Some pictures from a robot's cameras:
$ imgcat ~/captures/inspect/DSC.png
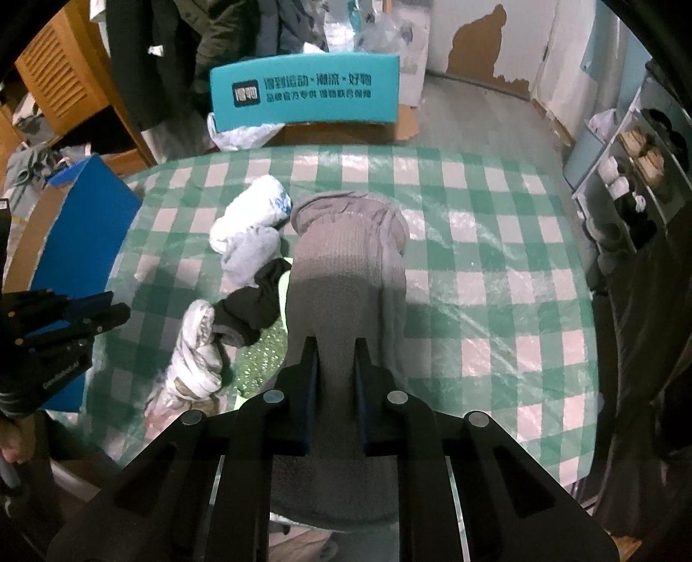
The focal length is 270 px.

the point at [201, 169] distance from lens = 30.8 centimeters
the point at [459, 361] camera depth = 21.3 centimeters
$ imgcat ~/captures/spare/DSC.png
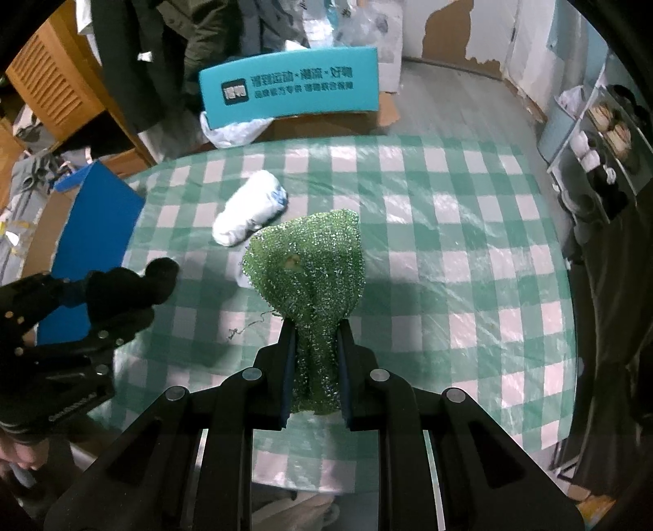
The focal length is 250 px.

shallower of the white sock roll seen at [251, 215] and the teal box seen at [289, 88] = the white sock roll
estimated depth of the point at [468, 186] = 25.9 centimeters
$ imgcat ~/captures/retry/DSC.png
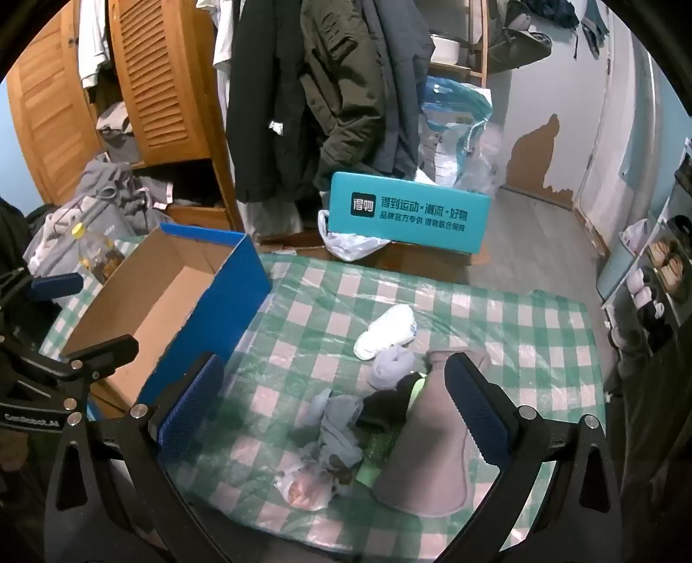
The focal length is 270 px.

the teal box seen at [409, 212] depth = 52.5 centimeters
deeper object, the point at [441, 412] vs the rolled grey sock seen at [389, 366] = the rolled grey sock seen at [389, 366]
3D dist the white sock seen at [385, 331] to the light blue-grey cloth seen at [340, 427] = 13.4 centimeters
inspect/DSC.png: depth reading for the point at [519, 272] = 23.4 centimeters
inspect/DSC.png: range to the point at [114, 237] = 25.4 centimeters
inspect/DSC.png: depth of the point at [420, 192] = 27.8 centimeters
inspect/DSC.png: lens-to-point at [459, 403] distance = 19.6 centimeters
